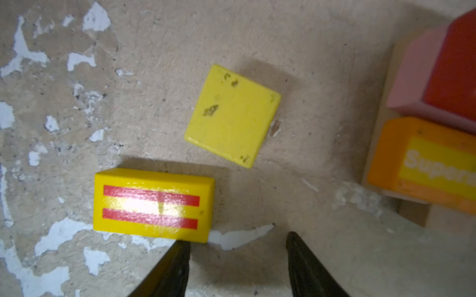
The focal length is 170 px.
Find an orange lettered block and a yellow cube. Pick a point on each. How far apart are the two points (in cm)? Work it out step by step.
Orange lettered block: pixel (424, 162), depth: about 6.4 cm
Yellow cube: pixel (237, 105), depth: about 6.6 cm
Difference in the image plane: about 7.4 cm
Depth difference = 6.6 - 6.4 = 0.2 cm
Distance = sqrt(difference in the image plane^2 + depth difference^2) = sqrt(7.4^2 + 0.2^2) = 7.4 cm
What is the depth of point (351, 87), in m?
0.091
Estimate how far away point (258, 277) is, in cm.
10.0
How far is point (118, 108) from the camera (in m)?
0.093
